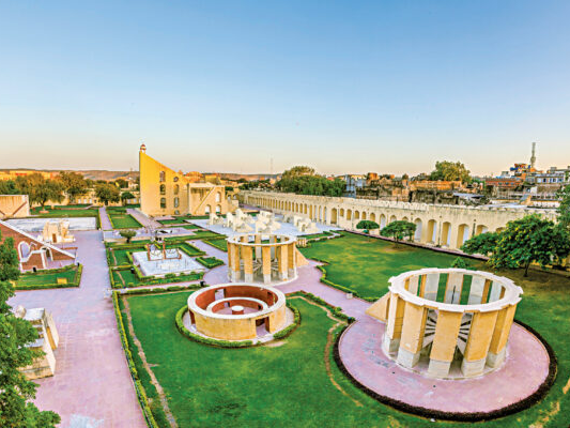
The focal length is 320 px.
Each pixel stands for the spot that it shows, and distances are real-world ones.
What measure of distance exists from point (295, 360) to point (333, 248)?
22997 millimetres

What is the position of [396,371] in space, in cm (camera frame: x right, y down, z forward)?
(492, 699, 1416)

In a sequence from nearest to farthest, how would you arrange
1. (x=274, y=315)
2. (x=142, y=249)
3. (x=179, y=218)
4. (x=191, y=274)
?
(x=274, y=315), (x=191, y=274), (x=142, y=249), (x=179, y=218)

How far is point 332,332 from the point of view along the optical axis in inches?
698

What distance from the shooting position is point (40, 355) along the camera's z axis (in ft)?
27.6

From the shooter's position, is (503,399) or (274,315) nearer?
(503,399)

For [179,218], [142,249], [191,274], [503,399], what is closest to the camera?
[503,399]

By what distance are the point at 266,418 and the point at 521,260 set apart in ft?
70.0

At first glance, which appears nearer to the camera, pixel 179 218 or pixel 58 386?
pixel 58 386

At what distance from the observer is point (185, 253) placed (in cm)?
3506

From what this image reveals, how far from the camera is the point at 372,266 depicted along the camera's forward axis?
29.9 m

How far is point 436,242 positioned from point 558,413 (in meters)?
29.0

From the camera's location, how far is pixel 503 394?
12.6m

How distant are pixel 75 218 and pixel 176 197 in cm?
1856

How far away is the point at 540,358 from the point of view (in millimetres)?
14779

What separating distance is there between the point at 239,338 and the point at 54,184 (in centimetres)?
7397

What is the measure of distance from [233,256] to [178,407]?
43.6ft

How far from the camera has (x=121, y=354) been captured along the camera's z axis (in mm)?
15467

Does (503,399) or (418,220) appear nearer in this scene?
(503,399)

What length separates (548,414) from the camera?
11470 millimetres

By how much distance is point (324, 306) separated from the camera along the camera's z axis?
21052mm

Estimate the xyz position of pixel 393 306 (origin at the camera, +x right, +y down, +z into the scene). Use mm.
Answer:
(5108, 4387, 15134)

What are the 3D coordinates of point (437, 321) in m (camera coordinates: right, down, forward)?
(6.40, 4.51, 13.38)
